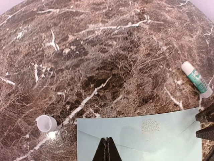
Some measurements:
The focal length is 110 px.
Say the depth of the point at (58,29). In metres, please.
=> It's 0.229 metres away.
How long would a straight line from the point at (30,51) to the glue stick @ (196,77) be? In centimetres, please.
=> I get 34.0 centimetres.
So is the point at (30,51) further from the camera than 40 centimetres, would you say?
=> no
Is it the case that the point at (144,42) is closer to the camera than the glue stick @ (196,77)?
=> no
